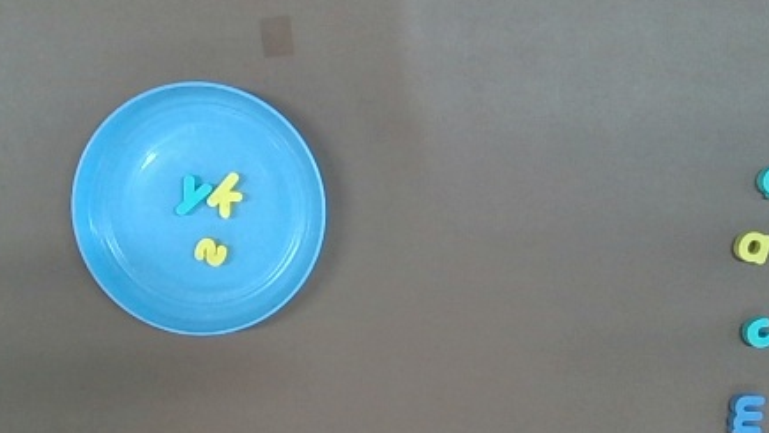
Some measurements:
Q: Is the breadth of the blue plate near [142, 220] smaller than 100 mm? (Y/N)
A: N
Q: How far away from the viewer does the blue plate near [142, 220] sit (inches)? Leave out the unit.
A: 21.7
